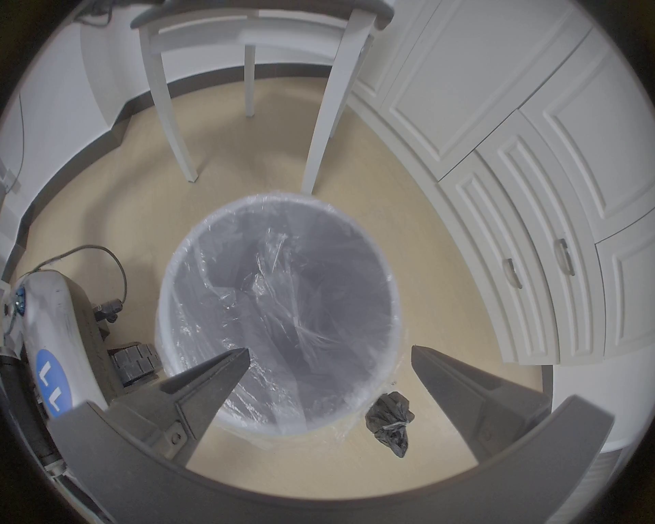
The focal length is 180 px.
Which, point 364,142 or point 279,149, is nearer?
point 279,149

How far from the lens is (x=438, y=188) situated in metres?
0.559

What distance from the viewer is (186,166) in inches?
13.42

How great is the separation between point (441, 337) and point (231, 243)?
0.576m

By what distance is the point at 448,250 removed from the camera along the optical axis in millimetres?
564

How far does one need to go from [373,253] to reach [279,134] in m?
0.600

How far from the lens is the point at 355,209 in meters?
0.503

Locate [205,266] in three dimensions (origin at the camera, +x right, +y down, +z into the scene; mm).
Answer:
(-125, 4, 159)

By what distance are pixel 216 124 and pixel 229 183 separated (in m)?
0.333

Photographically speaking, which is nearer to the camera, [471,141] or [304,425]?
[304,425]

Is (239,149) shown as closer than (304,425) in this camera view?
No

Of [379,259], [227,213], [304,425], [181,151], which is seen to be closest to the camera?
[304,425]

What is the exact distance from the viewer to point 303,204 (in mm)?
181

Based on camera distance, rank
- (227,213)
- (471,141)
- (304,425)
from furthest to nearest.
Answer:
(471,141), (227,213), (304,425)

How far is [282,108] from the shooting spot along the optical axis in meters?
0.586

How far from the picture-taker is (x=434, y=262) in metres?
0.527

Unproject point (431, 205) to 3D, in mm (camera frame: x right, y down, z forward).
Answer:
(404, -222, 614)

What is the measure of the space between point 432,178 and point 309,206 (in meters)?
0.614

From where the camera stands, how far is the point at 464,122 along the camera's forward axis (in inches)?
14.13

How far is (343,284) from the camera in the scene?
0.230 m

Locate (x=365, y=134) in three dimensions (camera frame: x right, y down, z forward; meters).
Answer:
(0.165, -0.555, 0.655)

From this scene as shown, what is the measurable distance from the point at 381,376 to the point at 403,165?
763 millimetres

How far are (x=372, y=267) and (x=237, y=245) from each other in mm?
152
